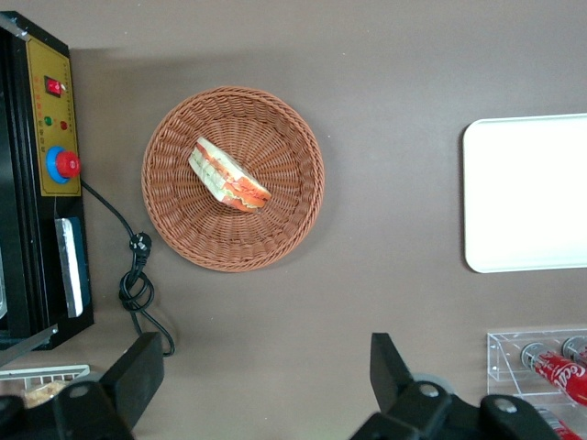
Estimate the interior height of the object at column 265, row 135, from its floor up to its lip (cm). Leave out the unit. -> 4
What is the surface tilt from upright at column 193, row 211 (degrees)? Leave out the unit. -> 84
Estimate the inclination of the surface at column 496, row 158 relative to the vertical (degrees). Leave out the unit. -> 89
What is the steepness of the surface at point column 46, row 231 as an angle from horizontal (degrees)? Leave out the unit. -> 87
